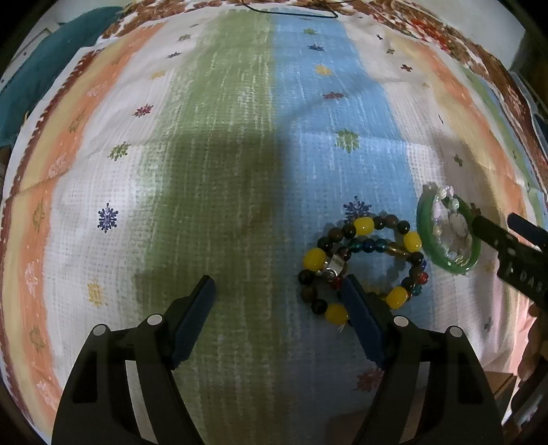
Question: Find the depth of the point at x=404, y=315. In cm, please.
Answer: 11.5 centimeters

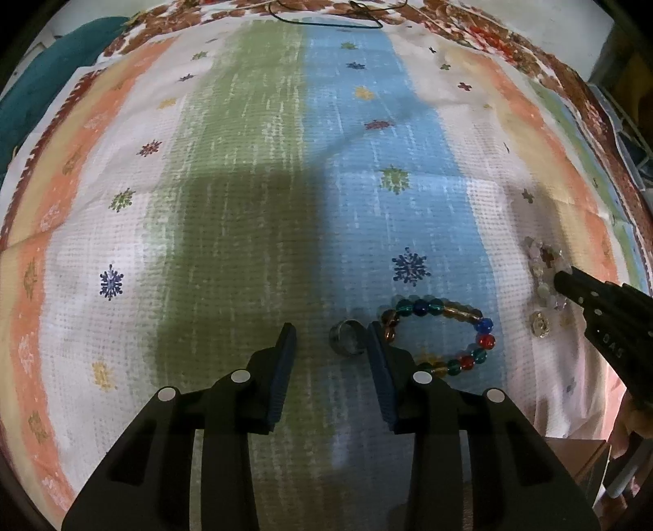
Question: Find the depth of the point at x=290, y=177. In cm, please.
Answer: 14.7 centimeters

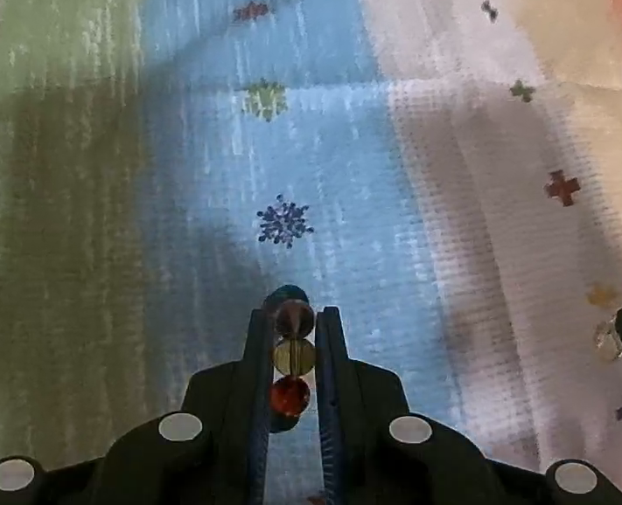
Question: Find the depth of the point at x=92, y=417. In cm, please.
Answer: 17.9 centimeters

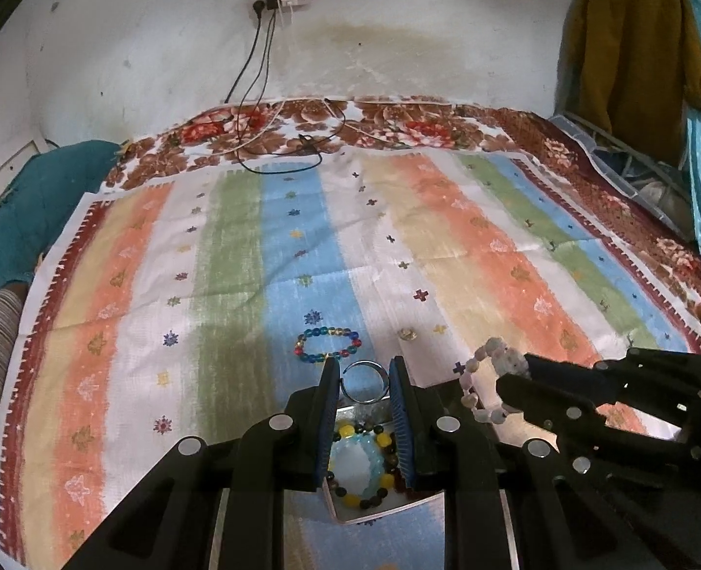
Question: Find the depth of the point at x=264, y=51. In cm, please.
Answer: 68.3 centimeters

